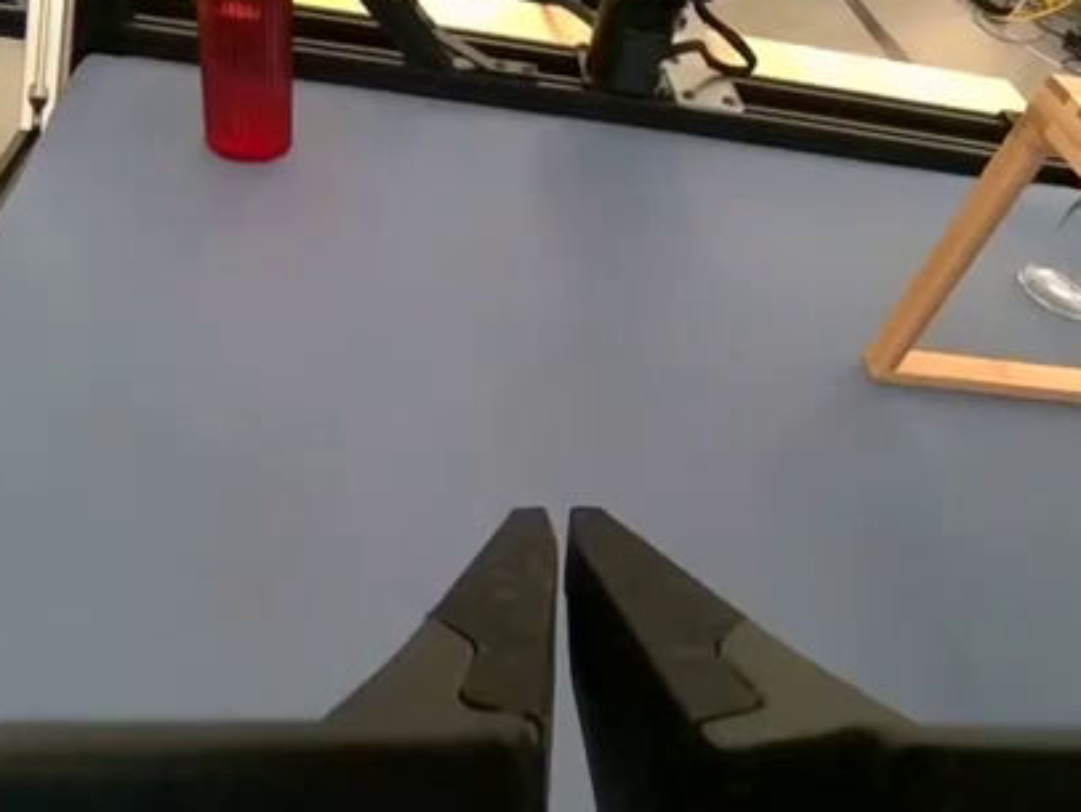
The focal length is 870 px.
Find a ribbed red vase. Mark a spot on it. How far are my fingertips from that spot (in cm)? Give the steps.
Where the fingertips would meet: pixel (555, 558), depth ≈ 10.9 cm
Ribbed red vase: pixel (256, 134), depth ≈ 50.1 cm
Forward = object depth − fingertip depth = 50.1 − 10.9 = 39.2 cm
Right of the fingertips ≈ -13.4 cm
Down from the fingertips ≈ -17.7 cm
Straight-line distance = √(forward² + right² + down²) = √(39.2² + (-13.4)² + (-17.7)²) = 45.0 cm
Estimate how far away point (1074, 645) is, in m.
0.38
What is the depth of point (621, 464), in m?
0.40
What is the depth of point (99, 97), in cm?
53.4
